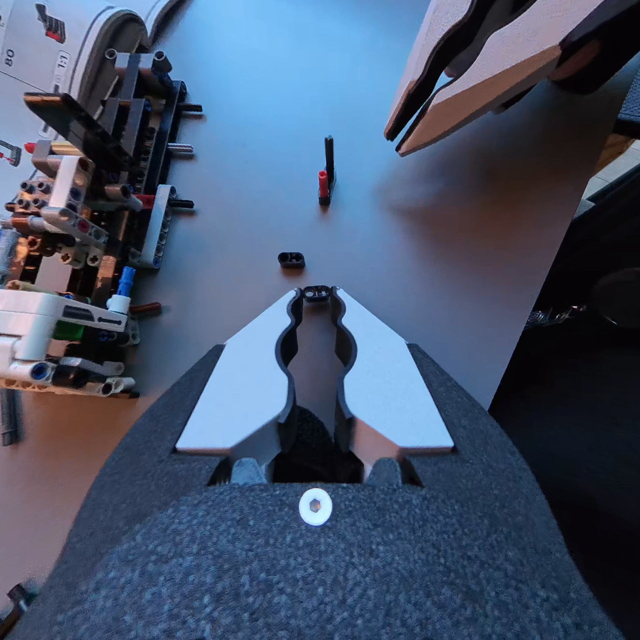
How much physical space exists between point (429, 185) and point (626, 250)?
0.124 meters

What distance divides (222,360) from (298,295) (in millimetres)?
49

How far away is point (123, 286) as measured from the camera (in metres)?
0.132

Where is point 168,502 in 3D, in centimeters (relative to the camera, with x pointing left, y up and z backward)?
(3.0, -3.6, -5.4)

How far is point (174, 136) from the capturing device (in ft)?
0.594

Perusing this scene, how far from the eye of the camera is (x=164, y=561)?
4.3 cm

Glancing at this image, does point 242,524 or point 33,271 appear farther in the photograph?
point 33,271

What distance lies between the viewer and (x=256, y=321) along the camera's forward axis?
0.356 feet

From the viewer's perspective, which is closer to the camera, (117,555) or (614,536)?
(117,555)

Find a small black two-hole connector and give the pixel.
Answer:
[317, 293]

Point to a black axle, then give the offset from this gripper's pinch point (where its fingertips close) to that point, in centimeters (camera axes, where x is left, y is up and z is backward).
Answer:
(329,156), offset (-0.6, 7.8, 0.1)

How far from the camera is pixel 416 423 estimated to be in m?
0.069

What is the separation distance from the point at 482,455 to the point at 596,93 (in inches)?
9.90

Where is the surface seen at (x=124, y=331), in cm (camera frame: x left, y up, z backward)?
(10.9, -0.6, -15.0)

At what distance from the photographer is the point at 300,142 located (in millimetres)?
178

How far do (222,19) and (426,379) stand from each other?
0.289m

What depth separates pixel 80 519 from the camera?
0.170ft

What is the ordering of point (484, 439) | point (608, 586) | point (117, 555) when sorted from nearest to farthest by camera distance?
point (117, 555), point (484, 439), point (608, 586)

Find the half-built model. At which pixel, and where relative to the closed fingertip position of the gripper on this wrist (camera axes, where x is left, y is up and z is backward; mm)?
(97, 208), offset (122, 47, 6)

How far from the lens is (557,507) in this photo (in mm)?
125
